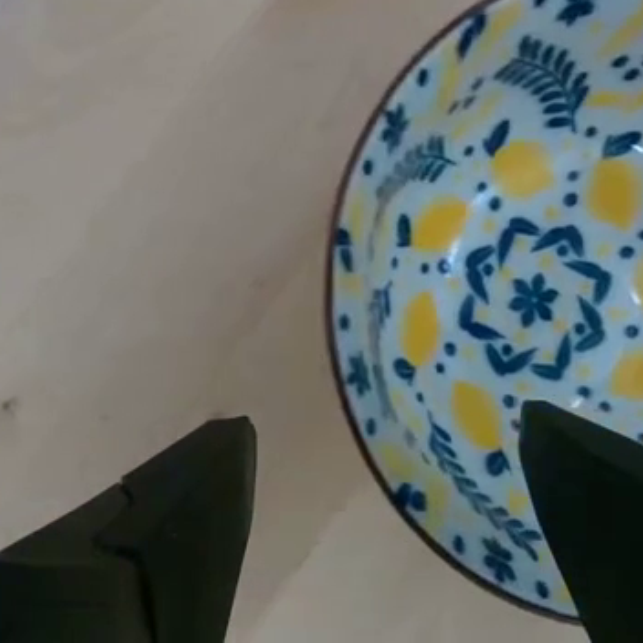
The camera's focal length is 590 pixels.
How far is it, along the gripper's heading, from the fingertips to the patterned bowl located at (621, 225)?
Around 5.4 centimeters.
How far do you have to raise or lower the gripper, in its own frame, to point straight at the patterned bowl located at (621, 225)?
2.7 centimeters up.
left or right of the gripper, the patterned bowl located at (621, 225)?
Right.
